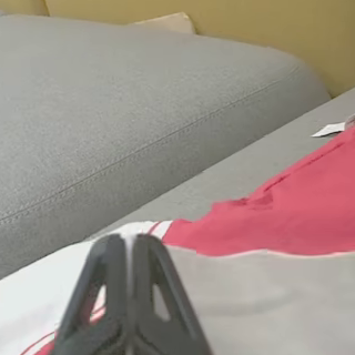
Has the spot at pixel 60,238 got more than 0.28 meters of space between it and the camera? yes
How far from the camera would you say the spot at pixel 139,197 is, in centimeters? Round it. approx. 60 centimeters
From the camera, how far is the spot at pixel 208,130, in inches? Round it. approx. 26 inches
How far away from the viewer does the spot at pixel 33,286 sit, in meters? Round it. approx. 0.32 meters
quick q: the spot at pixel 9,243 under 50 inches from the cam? yes
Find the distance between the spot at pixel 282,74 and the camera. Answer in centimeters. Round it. approx. 73 centimeters
